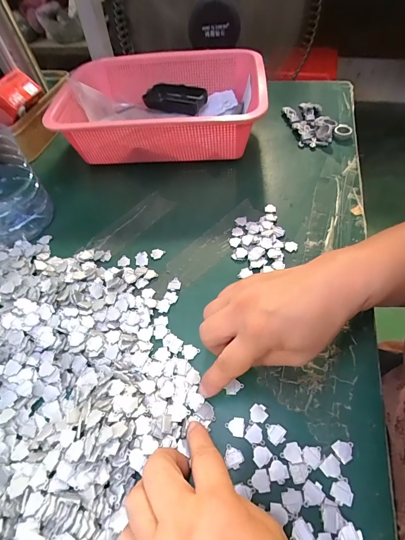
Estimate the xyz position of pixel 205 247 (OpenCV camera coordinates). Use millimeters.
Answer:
(3, -26, 362)

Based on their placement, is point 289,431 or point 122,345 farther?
point 122,345

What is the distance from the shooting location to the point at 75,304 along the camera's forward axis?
30.7 cm

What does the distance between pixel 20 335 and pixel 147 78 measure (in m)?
0.47

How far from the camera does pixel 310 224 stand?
0.37m

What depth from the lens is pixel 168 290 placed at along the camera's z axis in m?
0.33

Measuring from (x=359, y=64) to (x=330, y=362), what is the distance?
209.4 centimetres

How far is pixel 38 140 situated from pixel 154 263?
12.70 inches

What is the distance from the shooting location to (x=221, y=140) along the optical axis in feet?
1.34

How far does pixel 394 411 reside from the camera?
0.698ft

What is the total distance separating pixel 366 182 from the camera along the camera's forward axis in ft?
5.13

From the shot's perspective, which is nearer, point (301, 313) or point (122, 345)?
point (301, 313)

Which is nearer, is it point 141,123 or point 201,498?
point 201,498

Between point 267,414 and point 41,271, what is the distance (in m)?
0.28

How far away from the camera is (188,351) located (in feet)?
0.94

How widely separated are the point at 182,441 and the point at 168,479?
5.8 centimetres

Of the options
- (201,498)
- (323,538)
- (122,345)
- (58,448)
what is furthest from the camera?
(122,345)

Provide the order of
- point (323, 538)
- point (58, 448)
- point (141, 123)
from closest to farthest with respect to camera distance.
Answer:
1. point (323, 538)
2. point (58, 448)
3. point (141, 123)

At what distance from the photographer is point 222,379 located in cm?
23.0

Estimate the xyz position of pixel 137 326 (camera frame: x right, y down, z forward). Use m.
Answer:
(-0.063, 0.055, 0.300)

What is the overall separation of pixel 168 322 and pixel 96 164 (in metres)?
0.30

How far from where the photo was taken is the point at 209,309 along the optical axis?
0.26m

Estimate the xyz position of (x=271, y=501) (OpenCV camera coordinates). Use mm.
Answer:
(48, 163, 215)
